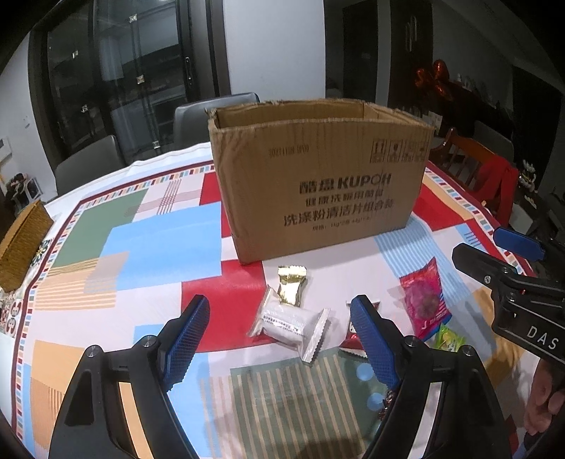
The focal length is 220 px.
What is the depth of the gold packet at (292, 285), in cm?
22.0
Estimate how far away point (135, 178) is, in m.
0.469
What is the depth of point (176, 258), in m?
0.260
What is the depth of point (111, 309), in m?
0.203
